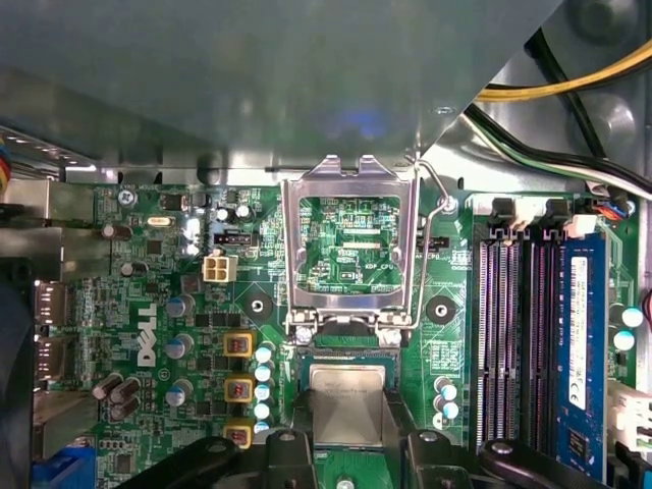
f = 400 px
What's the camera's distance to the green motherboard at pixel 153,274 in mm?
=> 168 millimeters
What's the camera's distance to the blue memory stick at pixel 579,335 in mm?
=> 143 millimeters
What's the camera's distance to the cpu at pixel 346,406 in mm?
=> 160 millimeters
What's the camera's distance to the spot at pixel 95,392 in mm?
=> 156 millimeters
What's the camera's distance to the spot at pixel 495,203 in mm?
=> 147 millimeters
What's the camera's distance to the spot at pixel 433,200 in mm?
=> 166 millimeters
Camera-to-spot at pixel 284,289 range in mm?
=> 167 millimeters
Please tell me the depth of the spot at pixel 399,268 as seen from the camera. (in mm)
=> 154 millimeters
